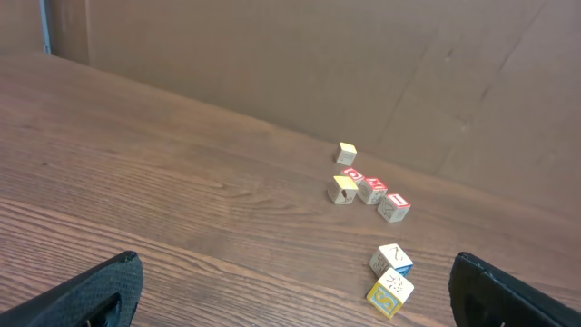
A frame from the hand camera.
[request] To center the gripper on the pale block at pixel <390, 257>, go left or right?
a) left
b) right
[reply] b
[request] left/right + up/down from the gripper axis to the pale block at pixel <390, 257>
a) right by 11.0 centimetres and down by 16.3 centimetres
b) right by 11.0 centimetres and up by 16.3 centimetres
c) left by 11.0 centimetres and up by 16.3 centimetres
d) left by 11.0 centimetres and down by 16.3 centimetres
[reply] a
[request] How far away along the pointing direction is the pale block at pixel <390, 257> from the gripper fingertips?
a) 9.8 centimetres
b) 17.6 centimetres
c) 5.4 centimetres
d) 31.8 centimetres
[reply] b
